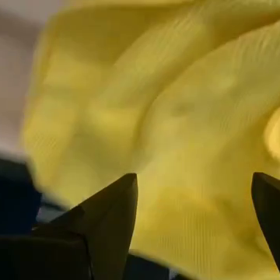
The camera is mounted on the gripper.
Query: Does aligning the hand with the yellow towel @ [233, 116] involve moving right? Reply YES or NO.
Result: YES
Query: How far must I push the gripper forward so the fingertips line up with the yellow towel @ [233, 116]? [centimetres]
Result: 4
